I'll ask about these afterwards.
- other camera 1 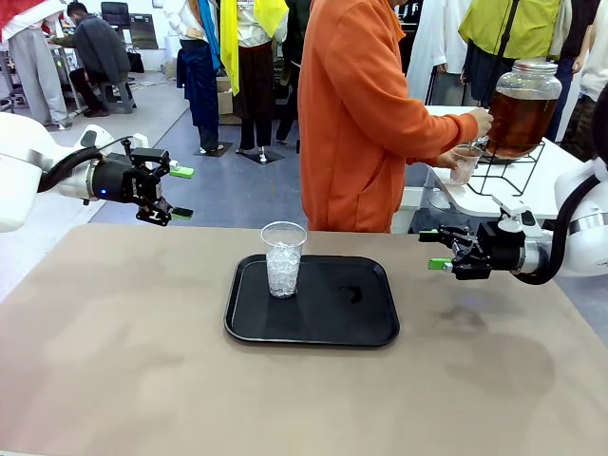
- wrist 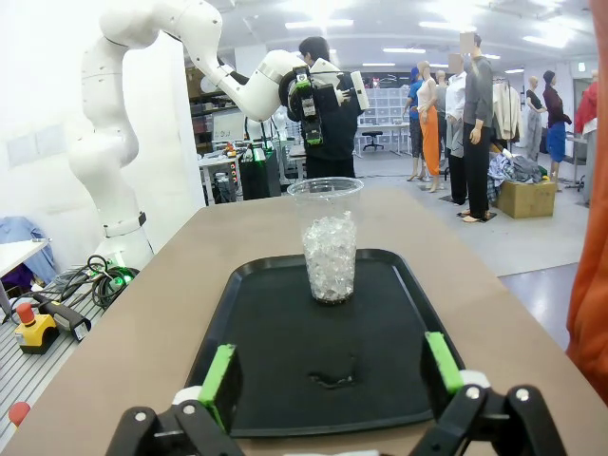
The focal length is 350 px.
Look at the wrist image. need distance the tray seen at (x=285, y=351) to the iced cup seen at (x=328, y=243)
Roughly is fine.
13cm
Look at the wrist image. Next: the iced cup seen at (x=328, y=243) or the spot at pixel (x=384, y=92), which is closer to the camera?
the iced cup seen at (x=328, y=243)
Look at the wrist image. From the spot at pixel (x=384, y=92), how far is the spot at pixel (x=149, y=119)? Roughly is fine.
456cm
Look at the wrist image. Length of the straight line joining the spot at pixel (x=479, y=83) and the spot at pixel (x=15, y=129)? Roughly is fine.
357cm
